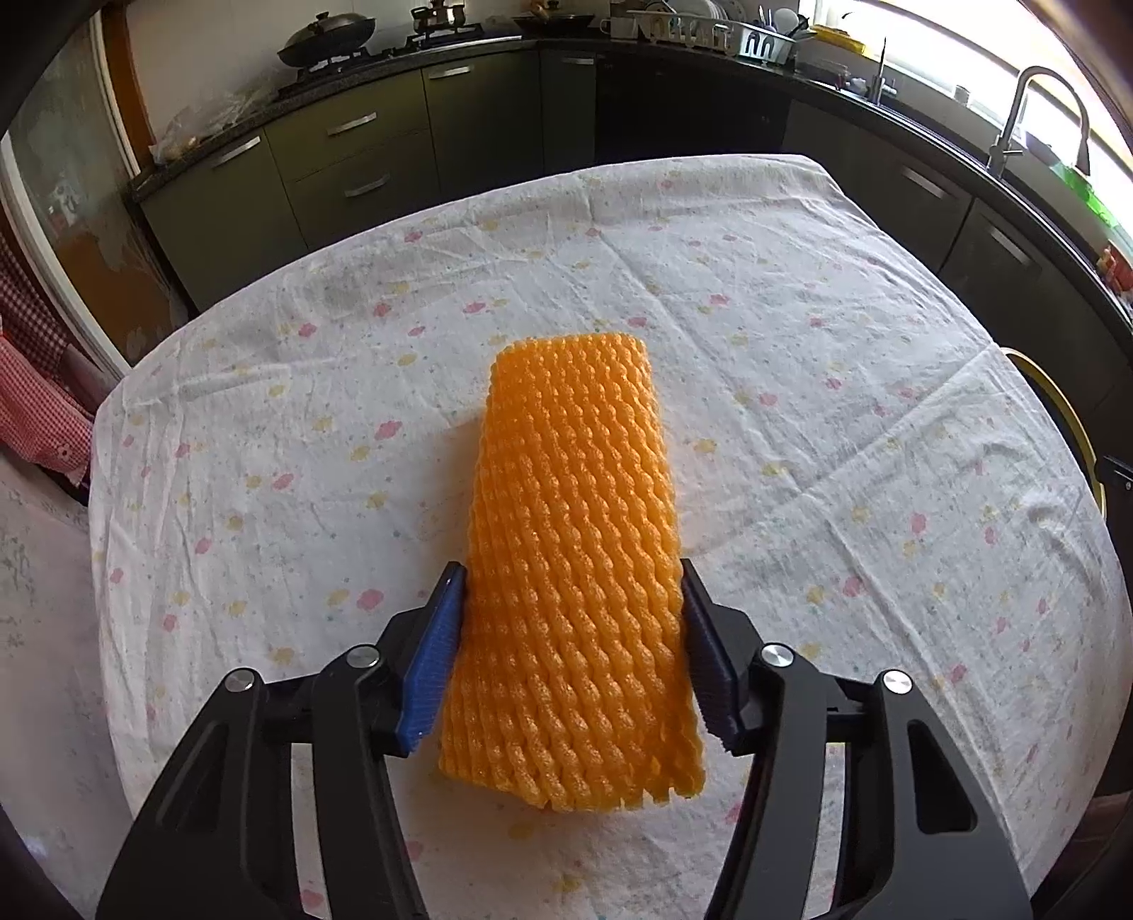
Would a 2.2 centimeters slot accommodate the orange foam sleeve @ (568,700) widthwise? Return a boolean. Answer: False
Check which of the orange foam sleeve @ (568,700) and the white flowered cloth @ (879,490) is farther from the camera. Answer: The white flowered cloth
